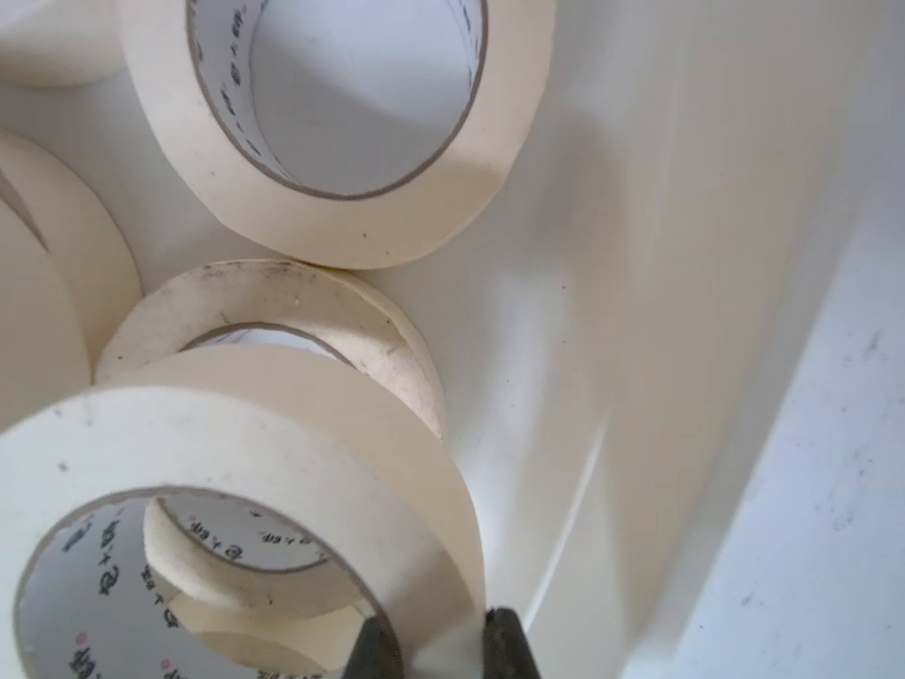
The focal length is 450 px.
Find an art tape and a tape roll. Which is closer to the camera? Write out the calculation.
Art tape: pixel (23, 174), depth ≈ 12.8 cm
Tape roll: pixel (339, 119), depth ≈ 14.9 cm
Depths: 12.8 < 14.9
Closer to the camera: art tape
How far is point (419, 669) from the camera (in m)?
0.085
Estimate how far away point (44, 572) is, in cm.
9.1
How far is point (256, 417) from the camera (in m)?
0.076
